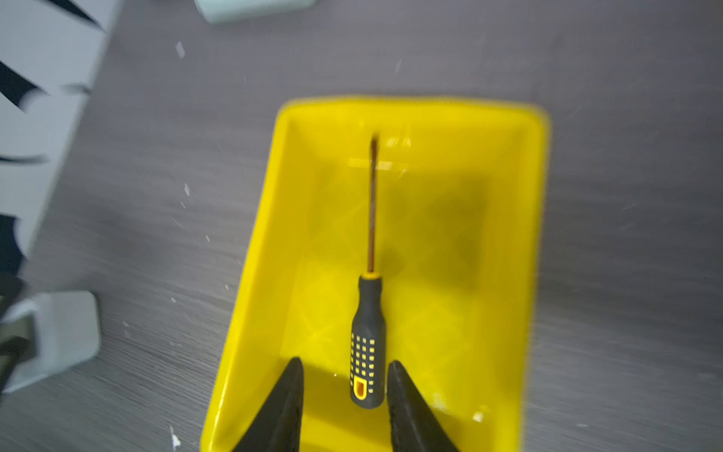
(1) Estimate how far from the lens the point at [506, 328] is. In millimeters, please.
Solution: around 147 millimeters
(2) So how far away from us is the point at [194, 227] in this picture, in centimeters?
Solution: around 29.0 centimeters
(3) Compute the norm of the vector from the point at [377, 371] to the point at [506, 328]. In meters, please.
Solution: around 0.093 meters
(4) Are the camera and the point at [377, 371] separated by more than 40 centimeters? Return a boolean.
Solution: false
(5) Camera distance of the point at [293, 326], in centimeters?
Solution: around 23.2 centimeters
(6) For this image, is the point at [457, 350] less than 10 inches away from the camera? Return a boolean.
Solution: true
